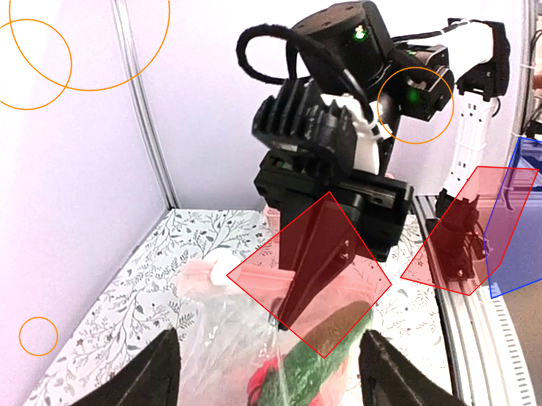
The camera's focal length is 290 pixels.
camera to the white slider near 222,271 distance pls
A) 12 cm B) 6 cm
A
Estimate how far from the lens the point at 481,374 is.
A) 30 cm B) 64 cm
A
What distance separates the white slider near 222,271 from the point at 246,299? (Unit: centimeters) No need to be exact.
3 cm
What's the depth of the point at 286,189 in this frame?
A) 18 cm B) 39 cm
A
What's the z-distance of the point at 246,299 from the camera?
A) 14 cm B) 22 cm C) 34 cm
A
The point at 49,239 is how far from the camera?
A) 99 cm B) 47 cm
B
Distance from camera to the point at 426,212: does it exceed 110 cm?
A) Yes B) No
B
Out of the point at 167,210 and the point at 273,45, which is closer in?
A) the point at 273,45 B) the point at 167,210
A
